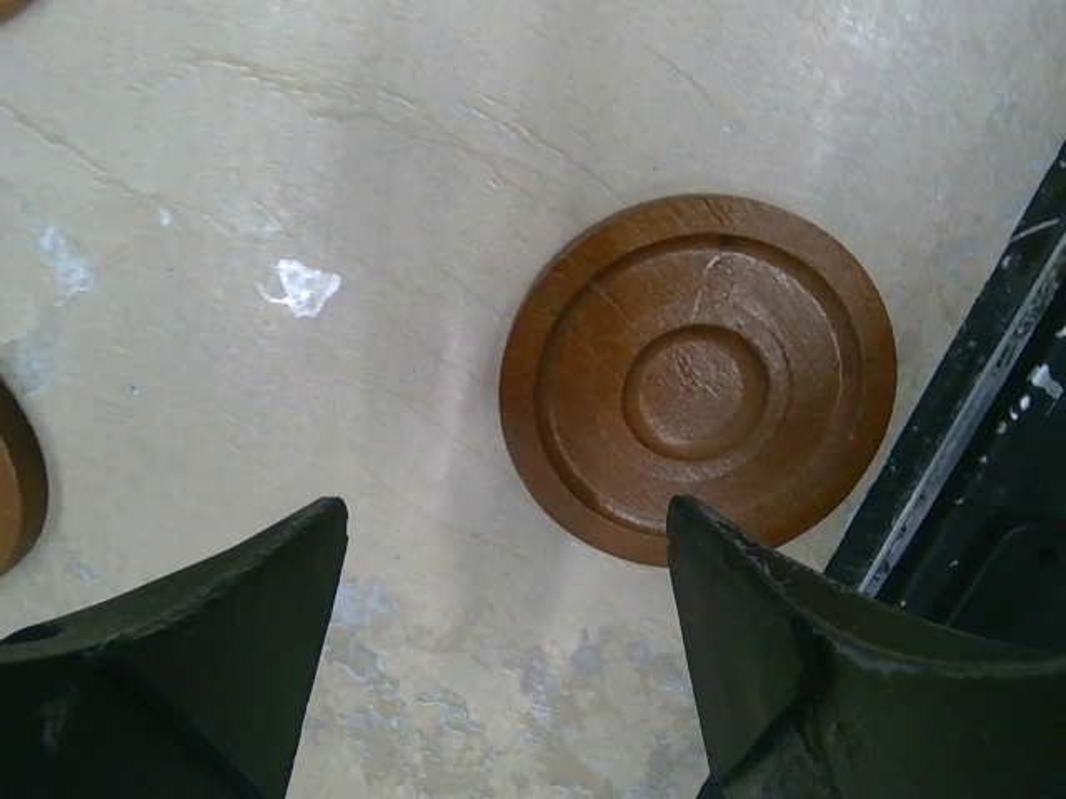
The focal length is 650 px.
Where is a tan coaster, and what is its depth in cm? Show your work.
Position in the image: (702, 350)
Endpoints: (499, 410), (893, 342)
Size in the image = √((893 − 499)² + (410 − 342)²) = 400 px
Physical size ≈ 11.1 cm
Depth = focal length × physical size / size in the image = 650 × 11.1 / 400 = 18.0 cm
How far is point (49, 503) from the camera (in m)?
0.211
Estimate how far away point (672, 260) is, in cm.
16.9
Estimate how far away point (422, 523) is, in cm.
20.9
